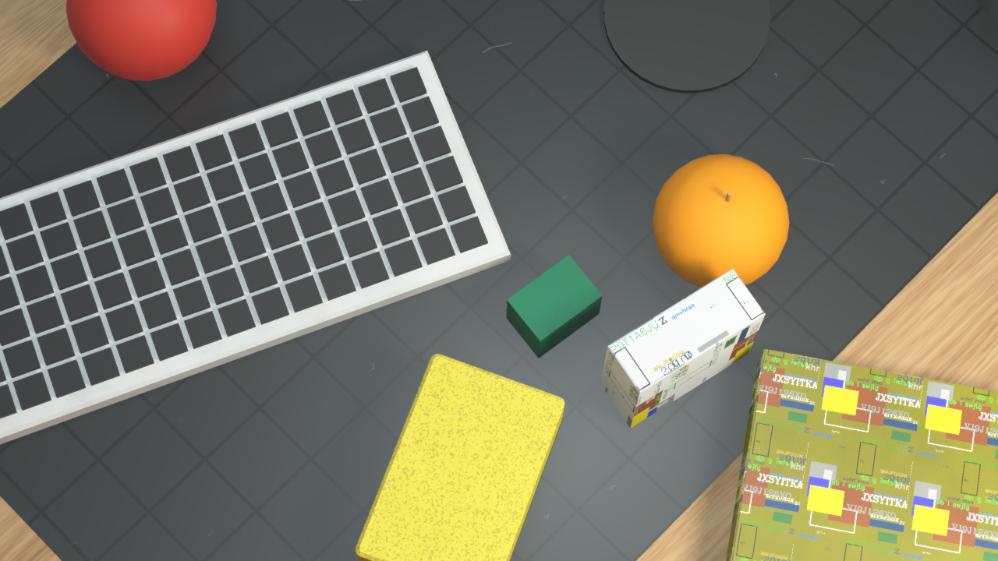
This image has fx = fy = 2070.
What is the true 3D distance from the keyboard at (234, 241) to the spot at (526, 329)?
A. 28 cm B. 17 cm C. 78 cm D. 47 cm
B.
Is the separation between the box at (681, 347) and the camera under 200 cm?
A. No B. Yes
B.
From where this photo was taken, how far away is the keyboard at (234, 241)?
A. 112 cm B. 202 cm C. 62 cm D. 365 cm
A.
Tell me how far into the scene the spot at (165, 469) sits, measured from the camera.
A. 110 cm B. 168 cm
A.
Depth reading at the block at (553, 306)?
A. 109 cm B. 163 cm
A.
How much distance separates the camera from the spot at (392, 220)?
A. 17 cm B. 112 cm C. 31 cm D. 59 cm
B.
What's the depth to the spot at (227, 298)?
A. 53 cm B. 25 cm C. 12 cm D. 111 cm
D.
